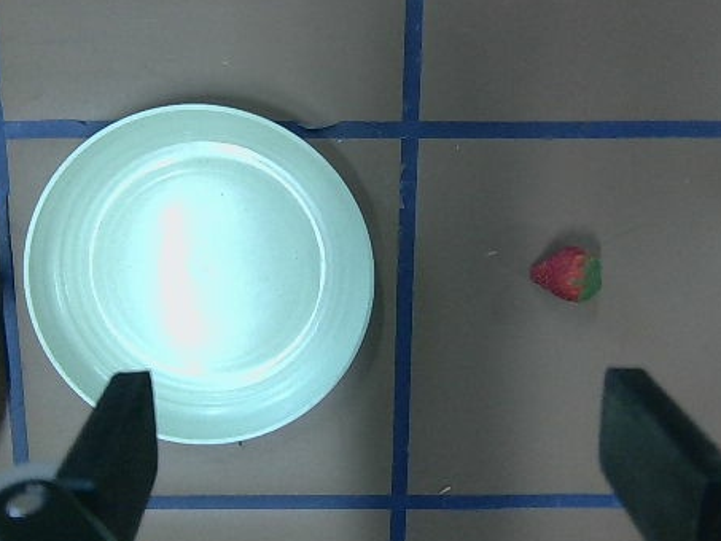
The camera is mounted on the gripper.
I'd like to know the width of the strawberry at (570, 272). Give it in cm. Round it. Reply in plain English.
The span of the strawberry at (570, 272) from edge to edge is 3 cm.
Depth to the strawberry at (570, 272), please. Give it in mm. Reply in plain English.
In this image, the depth of the strawberry at (570, 272) is roughly 421 mm.
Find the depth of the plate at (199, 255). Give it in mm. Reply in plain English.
The plate at (199, 255) lies at roughly 433 mm from the camera.
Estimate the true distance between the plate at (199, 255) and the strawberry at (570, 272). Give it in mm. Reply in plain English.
Between the plate at (199, 255) and the strawberry at (570, 272), the distance is 212 mm.
